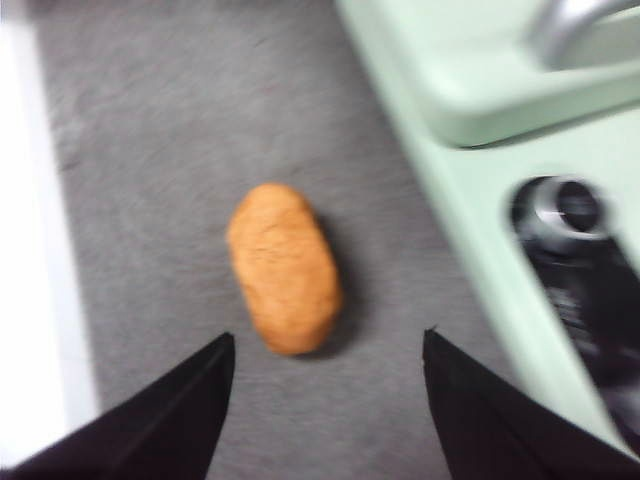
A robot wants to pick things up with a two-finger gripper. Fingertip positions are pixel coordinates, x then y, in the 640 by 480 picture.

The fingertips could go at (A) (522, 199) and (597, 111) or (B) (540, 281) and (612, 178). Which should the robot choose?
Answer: B

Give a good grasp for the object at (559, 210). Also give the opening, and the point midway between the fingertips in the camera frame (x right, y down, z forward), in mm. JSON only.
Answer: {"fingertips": [[533, 263], [579, 172]], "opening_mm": 53, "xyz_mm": [107, -10, 212]}

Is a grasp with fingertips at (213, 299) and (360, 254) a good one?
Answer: Yes

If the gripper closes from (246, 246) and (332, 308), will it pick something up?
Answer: No

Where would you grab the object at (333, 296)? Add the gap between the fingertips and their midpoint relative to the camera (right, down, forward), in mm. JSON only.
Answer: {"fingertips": [[226, 296], [345, 253]], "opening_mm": 68, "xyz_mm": [-22, 20, 245]}

